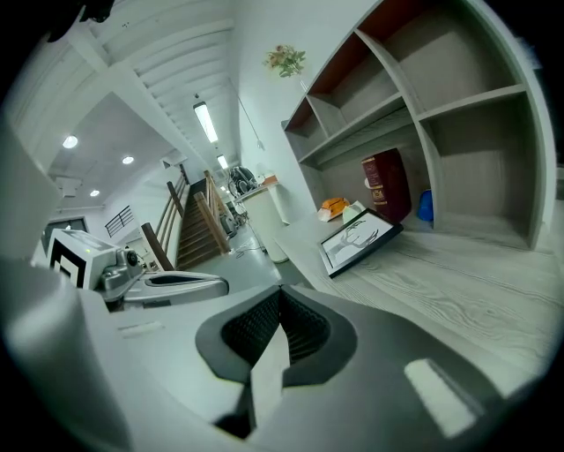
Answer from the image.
The range from the camera to the point at (285, 117) is 83 centimeters.
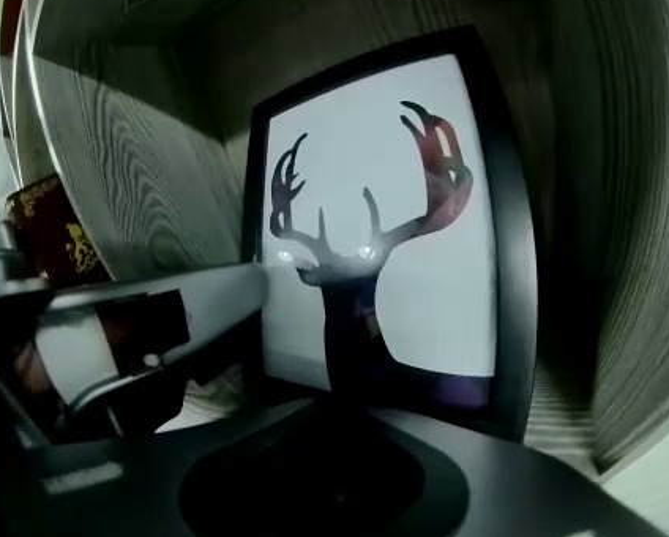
The range from the camera to the point at (232, 158) is 19 centimeters.
